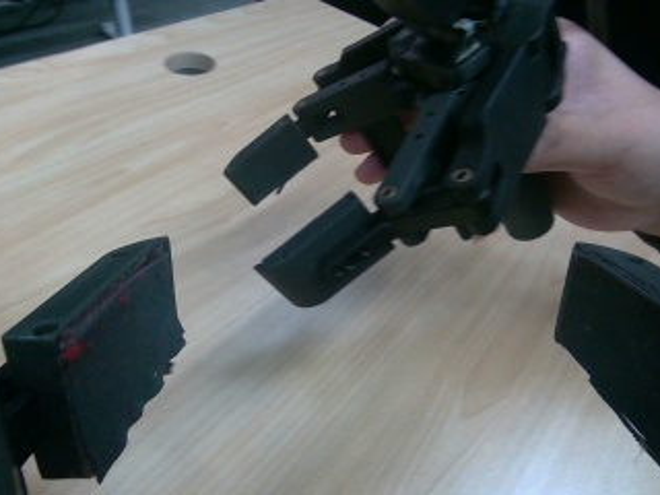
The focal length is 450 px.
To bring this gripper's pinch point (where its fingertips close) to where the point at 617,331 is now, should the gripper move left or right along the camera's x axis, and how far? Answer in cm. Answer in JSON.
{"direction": "right", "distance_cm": 4.1}

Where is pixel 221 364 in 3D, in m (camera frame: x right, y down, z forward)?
(-0.058, 0.062, 0.238)

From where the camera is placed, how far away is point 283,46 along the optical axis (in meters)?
0.50

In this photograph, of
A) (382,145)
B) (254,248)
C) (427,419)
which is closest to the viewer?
(382,145)

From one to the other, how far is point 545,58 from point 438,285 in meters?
0.17

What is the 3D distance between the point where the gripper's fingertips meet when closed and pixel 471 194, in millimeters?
37

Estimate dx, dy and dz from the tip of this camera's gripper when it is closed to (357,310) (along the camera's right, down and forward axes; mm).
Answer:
(8, 31, 159)

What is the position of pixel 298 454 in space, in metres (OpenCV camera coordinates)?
(-0.015, 0.098, 0.212)

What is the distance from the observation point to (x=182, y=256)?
0.28 meters

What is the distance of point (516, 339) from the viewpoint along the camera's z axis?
0.27 meters

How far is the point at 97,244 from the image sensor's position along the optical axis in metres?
0.28

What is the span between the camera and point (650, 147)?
16.7 cm

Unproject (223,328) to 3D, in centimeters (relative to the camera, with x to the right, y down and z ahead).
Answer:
(-6.0, 4.6, 25.2)

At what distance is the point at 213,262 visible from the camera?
0.926ft

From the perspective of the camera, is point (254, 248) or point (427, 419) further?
point (254, 248)

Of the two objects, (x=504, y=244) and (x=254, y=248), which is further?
(x=504, y=244)

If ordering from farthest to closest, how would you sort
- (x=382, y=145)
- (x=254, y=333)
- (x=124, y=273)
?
(x=254, y=333), (x=382, y=145), (x=124, y=273)

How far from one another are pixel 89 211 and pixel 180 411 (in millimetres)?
158

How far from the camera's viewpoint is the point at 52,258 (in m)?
0.27

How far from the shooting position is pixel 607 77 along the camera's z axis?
17.4cm

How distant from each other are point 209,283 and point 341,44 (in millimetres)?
376

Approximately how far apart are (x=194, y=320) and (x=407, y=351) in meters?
0.12

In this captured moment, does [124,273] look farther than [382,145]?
No

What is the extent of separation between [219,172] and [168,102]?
0.358 feet

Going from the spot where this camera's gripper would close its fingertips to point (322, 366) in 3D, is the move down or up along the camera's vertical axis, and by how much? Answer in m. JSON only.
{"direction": "down", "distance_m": 0.057}

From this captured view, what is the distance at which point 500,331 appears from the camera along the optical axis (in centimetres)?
27.7

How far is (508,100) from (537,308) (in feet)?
0.65
